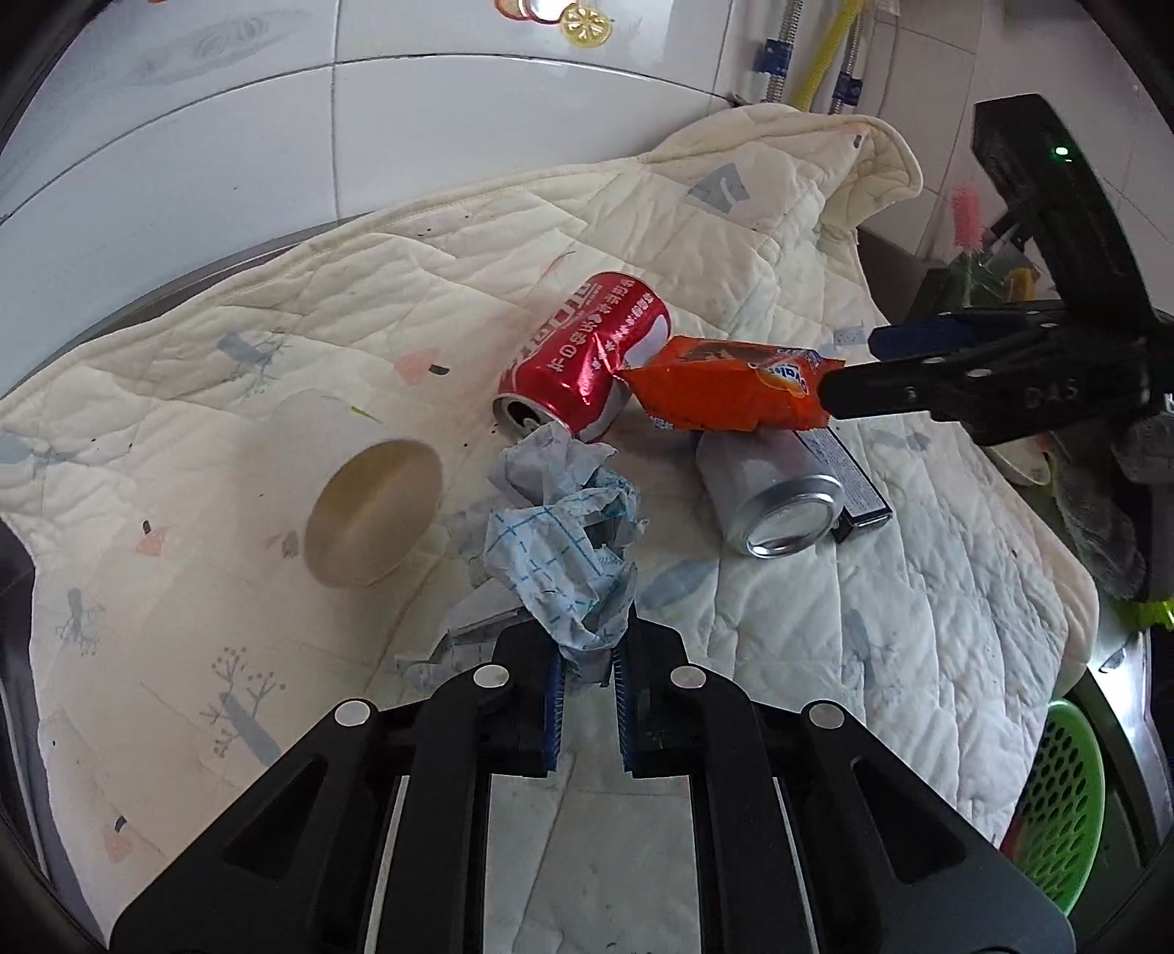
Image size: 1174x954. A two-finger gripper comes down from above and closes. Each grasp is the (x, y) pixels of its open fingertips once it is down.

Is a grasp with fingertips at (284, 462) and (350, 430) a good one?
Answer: No

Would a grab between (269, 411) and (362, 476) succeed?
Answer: No

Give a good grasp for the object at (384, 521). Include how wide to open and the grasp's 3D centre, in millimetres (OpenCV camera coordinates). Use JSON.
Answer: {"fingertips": [[259, 527], [402, 428]], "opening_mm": 84, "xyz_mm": [-116, 0, 180]}

